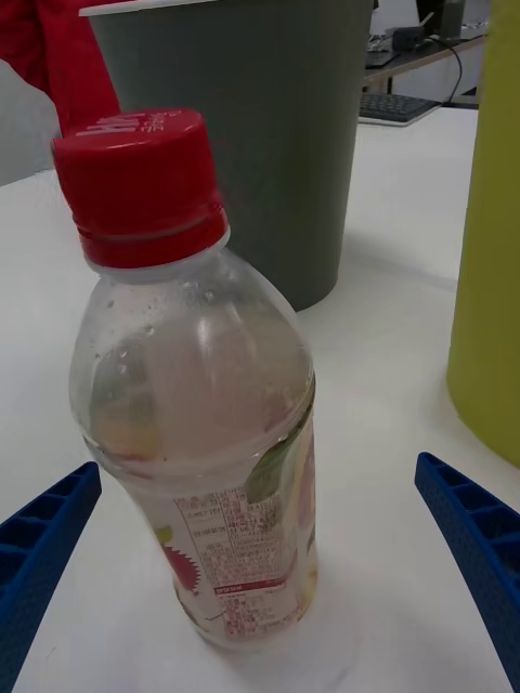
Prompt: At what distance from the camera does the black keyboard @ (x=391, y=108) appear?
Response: It's roughly 33.1 inches from the lens.

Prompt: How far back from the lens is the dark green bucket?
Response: I'd say 10.0 inches.

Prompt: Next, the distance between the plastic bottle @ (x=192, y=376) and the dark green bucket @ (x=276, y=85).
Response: I'd say 9.1 inches.

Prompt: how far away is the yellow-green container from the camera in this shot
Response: 9.5 inches from the camera.

